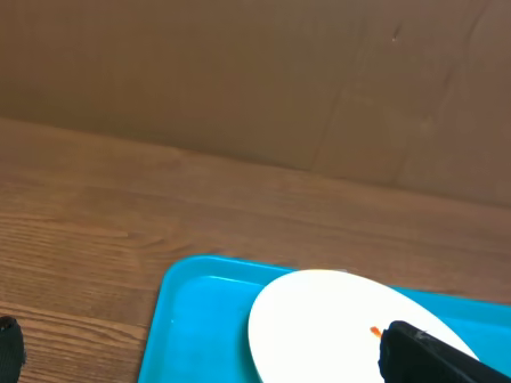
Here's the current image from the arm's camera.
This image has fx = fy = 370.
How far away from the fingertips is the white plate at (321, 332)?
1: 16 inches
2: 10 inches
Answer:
2
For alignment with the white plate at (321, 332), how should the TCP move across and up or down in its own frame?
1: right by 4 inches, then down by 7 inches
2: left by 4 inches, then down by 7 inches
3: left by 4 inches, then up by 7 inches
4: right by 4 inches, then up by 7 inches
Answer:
1
